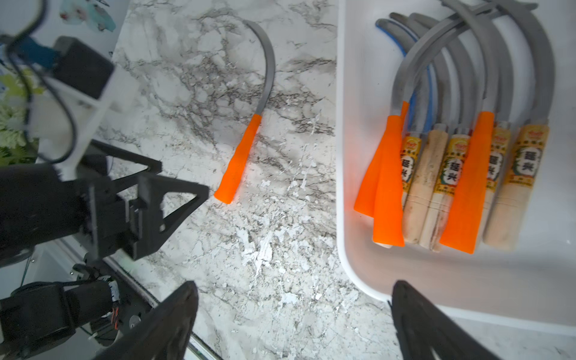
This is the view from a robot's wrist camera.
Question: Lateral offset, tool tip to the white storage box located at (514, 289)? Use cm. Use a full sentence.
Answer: The lateral move that lines the hand up with the white storage box located at (514, 289) is 23.1 cm to the right.

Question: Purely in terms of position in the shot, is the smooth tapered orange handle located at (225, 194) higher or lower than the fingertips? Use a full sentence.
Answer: In the shot, the smooth tapered orange handle located at (225, 194) appears higher than the fingertips.

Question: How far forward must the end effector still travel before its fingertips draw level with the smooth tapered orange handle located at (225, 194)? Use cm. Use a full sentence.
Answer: The forward distance from the fingertips along the gripper's axis to the smooth tapered orange handle located at (225, 194) is 21.7 cm.

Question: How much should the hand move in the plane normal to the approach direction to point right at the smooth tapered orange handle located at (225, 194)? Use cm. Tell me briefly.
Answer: You'd move 10.5 cm to the left and 7.8 cm down.

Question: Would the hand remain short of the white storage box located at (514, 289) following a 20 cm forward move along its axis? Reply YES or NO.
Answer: NO.

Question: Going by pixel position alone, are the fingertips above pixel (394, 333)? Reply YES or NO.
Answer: YES.

